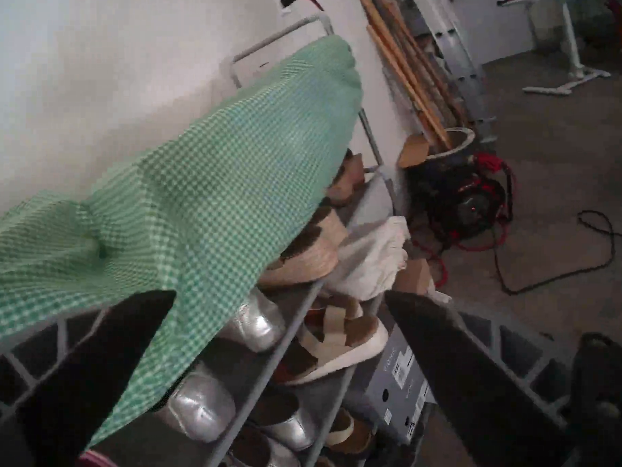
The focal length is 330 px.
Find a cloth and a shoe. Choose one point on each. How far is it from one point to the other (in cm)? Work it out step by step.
Cloth: pixel (189, 219), depth ≈ 27.5 cm
Shoe: pixel (256, 327), depth ≈ 39.9 cm
Difference in the image plane ≈ 14.4 cm
Depth difference = 39.9 - 27.5 = 12.4 cm
Total distance = sqrt(difference in the image plane^2 + depth difference^2) = sqrt(14.4^2 + 12.4^2) = 19.0 cm
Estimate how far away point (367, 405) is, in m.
0.55
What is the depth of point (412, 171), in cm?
159.1
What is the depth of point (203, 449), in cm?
32.9
